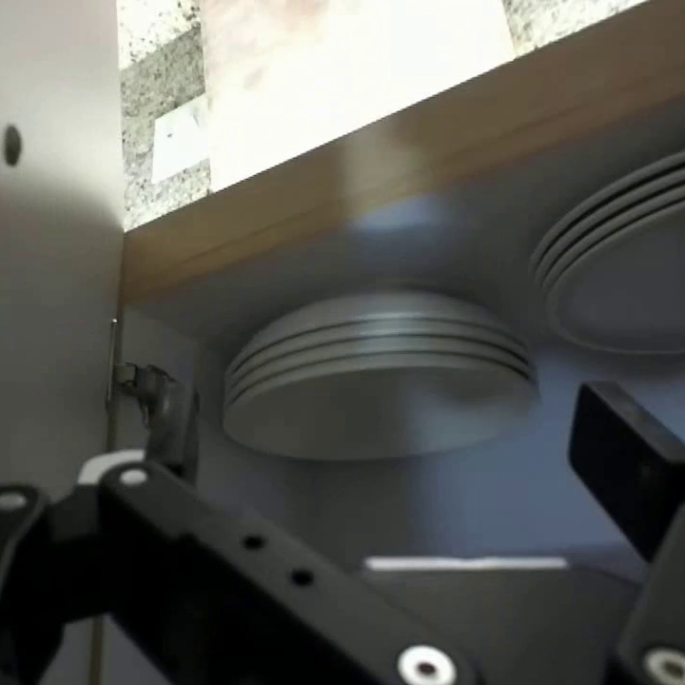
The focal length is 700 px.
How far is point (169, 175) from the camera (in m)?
1.015
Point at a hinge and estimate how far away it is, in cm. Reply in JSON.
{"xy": [164, 408], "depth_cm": 14.4}
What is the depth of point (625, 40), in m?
0.344
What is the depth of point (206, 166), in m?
0.969
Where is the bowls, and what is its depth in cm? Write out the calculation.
Location: (378, 380)
Endpoints: (224, 388), (531, 363)
Apparent span = sqrt((531 - 224)**2 + (388 - 363)**2) = 308 px
True span ~ 21.6 cm
Depth = focal length * true span / apparent span = 700 * 21.6 / 308 = 49.1 cm
